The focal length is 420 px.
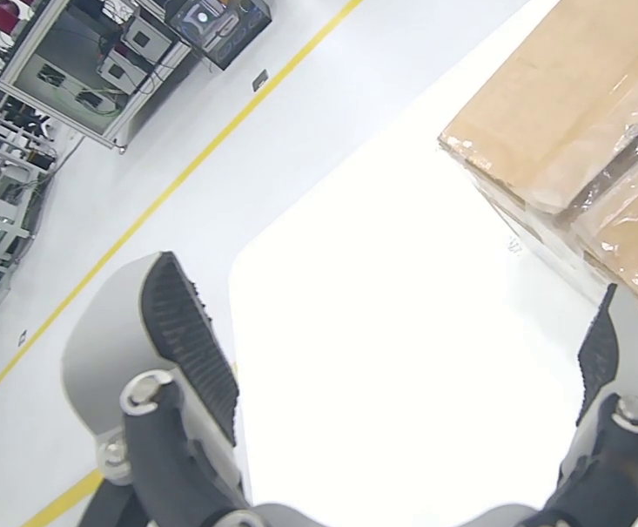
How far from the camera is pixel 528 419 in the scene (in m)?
0.316

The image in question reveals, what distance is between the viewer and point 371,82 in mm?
1815

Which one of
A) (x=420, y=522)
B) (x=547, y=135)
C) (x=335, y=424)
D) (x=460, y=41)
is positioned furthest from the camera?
(x=460, y=41)

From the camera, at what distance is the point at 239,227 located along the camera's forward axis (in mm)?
2067

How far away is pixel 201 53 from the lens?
284.6 cm

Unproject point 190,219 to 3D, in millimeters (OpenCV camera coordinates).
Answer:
(-703, -245, 2449)

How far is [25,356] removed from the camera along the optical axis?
3.378 meters

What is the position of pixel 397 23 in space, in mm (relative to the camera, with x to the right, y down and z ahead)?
(351, -1101, 1861)

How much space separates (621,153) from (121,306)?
220 millimetres

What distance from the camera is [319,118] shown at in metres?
1.977

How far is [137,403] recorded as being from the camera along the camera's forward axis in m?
0.080

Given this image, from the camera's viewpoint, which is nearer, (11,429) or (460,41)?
(460,41)

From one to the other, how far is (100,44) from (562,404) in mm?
3831

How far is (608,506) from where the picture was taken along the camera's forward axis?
0.059 meters

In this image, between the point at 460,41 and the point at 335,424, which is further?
the point at 460,41

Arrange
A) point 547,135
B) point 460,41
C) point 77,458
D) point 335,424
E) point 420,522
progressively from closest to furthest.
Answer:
point 547,135 < point 420,522 < point 335,424 < point 460,41 < point 77,458

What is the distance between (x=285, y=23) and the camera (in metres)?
2.647

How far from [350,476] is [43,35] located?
3.643 m

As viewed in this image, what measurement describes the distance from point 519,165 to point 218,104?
2.879 meters

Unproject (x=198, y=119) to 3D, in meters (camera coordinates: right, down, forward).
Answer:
(-0.790, -0.954, 2.928)

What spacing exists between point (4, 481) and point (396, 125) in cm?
337.3

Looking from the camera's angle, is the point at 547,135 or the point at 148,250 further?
the point at 148,250

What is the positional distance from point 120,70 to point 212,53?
0.789 metres
